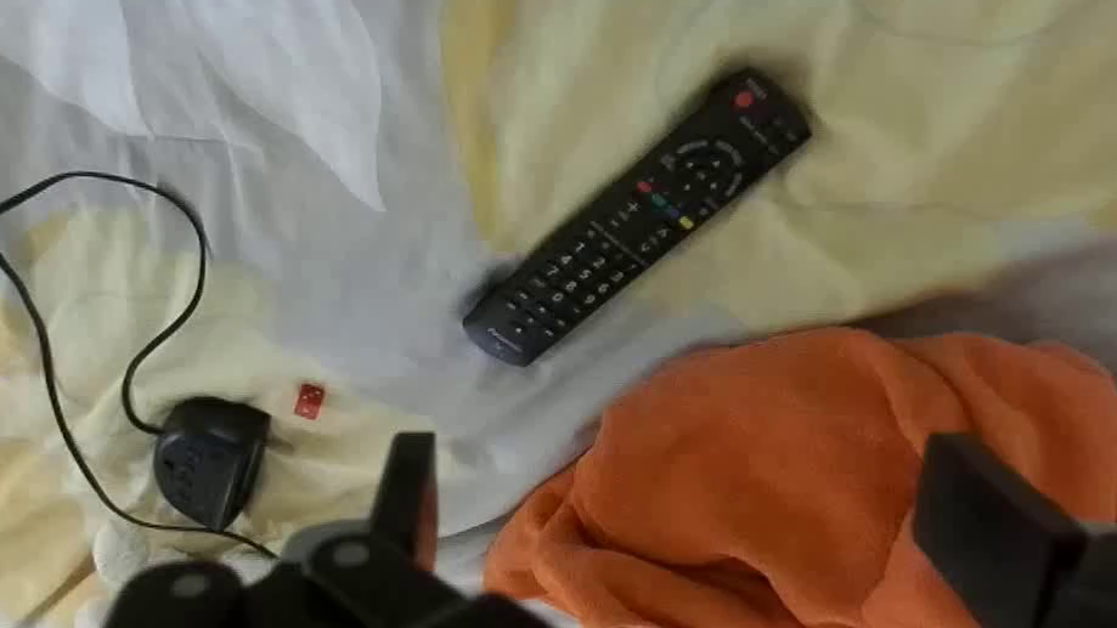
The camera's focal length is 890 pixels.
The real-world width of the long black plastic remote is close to 4.9 cm.
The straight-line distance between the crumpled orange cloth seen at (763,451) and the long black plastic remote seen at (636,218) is 13.5 cm.
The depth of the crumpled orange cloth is 44.8 cm.
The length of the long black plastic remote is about 21.2 cm.
